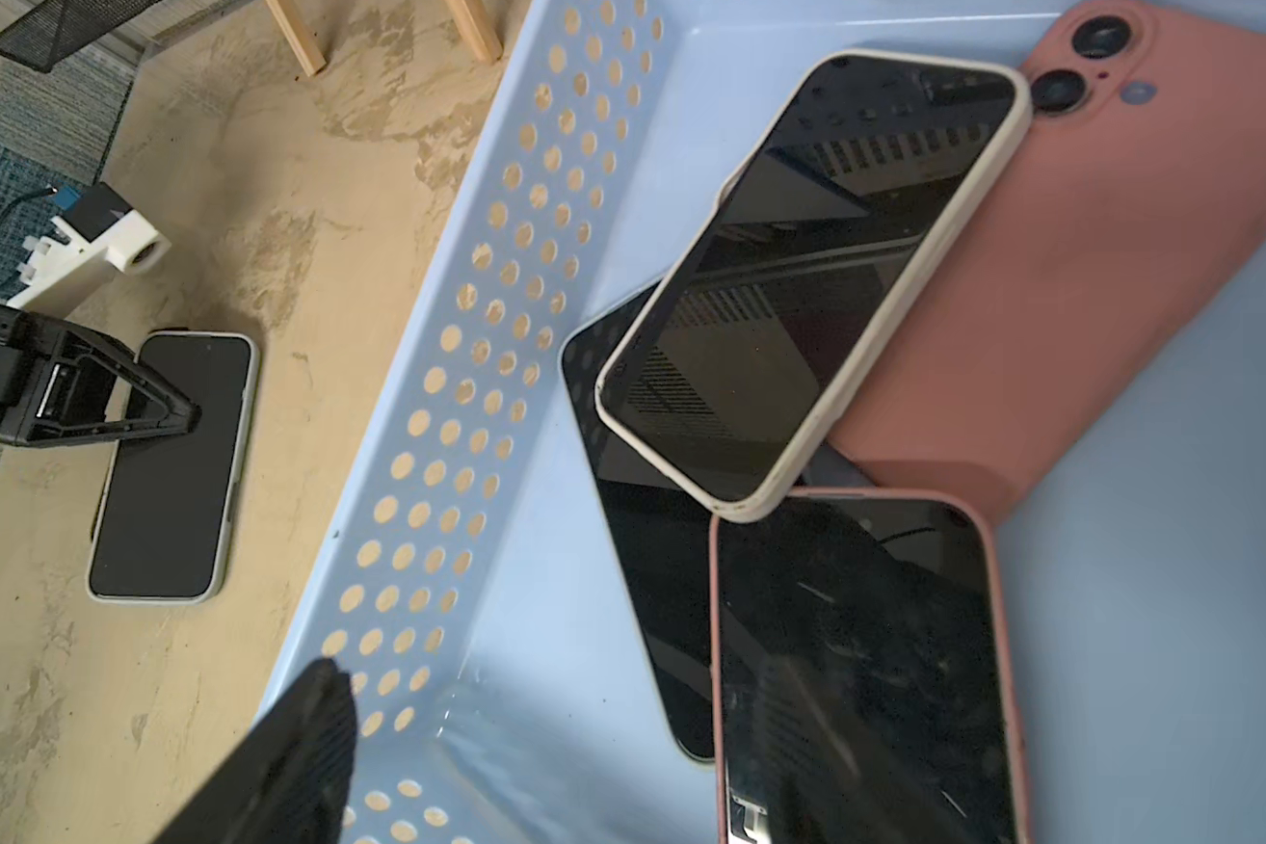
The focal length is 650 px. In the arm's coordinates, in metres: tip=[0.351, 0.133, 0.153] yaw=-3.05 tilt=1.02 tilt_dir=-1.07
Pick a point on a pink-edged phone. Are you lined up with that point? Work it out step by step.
Pink-edged phone: pixel (857, 587)
Spot straight below the gripper: (800, 682)
Error right in the image ≈ 0.023 m
Error up in the image ≈ 0.024 m
Image right, in the arm's axes = (cos(yaw), sin(yaw)) = (cos(-3.05), sin(-3.05)) = (-0.996, -0.091)
Image up, in the arm's axes = (-sin(yaw), cos(yaw)) = (0.091, -0.996)
Move = error right · image right + error up · image up = 0.023 · (-0.996, -0.091) + 0.024 · (0.091, -0.996) = (-0.021, -0.026) m
Goal = tip + move = (0.351, 0.133) + (-0.021, -0.026) = (0.330, 0.107) m
Distance to move = √((-0.021)² + (-0.026)²) = 0.033 m
Lined up (within 0.02 m)? 0.033 ≥ 0.02, so no
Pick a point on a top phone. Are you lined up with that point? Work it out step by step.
Top phone: pixel (753, 342)
Spot straight below the gripper: (800, 682)
Error right in the image ≈ 0.006 m, after correcting for the viewing angle (in raw pixels, the point is left of the landing spot)
Error up in the image ≈ 0.095 m
Image right, in the arm's axes = (cos(yaw), sin(yaw)) = (cos(-3.05), sin(-3.05)) = (-0.996, -0.091)
Image up, in the arm's axes = (-sin(yaw), cos(yaw)) = (0.091, -0.996)
Move = error right · image right + error up · image up = 0.006 · (-0.996, -0.091) + 0.095 · (0.091, -0.996) = (0.003, -0.095) m
Goal = tip + move = (0.351, 0.133) + (0.003, -0.095) = (0.354, 0.038) m
Distance to move = √(0.003² + (-0.095)²) = 0.095 m
Lined up (within 0.02 m)? 0.095 ≥ 0.02, so no
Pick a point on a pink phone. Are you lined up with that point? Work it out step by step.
Pink phone: pixel (1197, 117)
Spot straight below the gripper: (800, 682)
Error right in the image ≈ 0.131 m
Error up in the image ≈ 0.132 m
Image right, in the arm's axes = (cos(yaw), sin(yaw)) = (cos(-3.05), sin(-3.05)) = (-0.996, -0.091)
Image up, in the arm's axes = (-sin(yaw), cos(yaw)) = (0.091, -0.996)
Move = error right · image right + error up · image up = 0.131 · (-0.996, -0.091) + 0.132 · (0.091, -0.996) = (-0.118, -0.143) m
Goal = tip + move = (0.351, 0.133) + (-0.118, -0.143) = (0.233, -0.010) m
Distance to move = √((-0.118)² + (-0.143)²) = 0.185 m
Lined up (within 0.02 m)? 0.185 ≥ 0.02, so no
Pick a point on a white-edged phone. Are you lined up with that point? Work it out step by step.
White-edged phone: pixel (170, 494)
Spot straight below the gripper: (800, 682)
Error right in the image ≈ -0.371 m
Error up in the image ≈ 0.090 m
Image right, in the arm's axes = (cos(yaw), sin(yaw)) = (cos(-3.05), sin(-3.05)) = (-0.996, -0.091)
Image up, in the arm's axes = (-sin(yaw), cos(yaw)) = (0.091, -0.996)
Move = error right · image right + error up · image up = -0.371 · (-0.996, -0.091) + 0.090 · (0.091, -0.996) = (0.378, -0.056) m
Goal = tip + move = (0.351, 0.133) + (0.378, -0.056) = (0.729, 0.077) m
Distance to move = √(0.378² + (-0.056)²) = 0.382 m
Lined up (within 0.02 m)? 0.382 ≥ 0.02, so no
